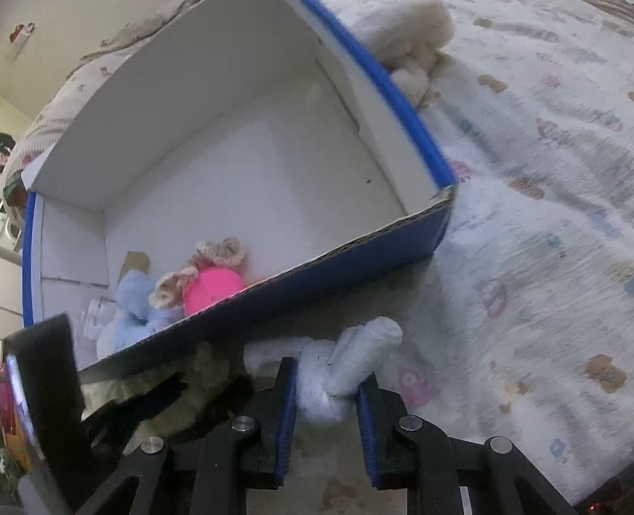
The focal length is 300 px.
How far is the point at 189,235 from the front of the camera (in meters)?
0.257

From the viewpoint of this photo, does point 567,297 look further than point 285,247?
No

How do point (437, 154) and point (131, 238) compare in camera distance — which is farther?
point (131, 238)

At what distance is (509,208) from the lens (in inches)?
6.67

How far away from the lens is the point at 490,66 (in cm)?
21.6

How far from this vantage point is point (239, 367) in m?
0.197

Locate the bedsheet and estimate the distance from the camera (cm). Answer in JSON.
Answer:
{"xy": [571, 199], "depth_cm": 15.0}

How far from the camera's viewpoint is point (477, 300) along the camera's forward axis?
154mm

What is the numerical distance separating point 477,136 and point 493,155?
2.3 cm

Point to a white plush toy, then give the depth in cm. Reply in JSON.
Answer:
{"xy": [334, 369], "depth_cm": 10.1}

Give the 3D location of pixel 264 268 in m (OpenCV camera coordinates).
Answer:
(-0.040, 0.008, 0.223)

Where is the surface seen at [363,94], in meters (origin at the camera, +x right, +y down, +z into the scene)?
(0.023, -0.085, 0.137)

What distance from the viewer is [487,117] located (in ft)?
0.660

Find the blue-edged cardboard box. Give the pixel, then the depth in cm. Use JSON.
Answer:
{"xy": [368, 243], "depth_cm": 9.1}

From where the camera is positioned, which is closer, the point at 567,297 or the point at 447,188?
the point at 447,188

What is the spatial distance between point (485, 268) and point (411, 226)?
0.104m

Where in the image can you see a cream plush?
[416, 40]

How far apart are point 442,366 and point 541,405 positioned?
0.069m

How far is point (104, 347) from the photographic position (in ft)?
0.708

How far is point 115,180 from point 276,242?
0.237 m

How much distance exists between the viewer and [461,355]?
146 millimetres
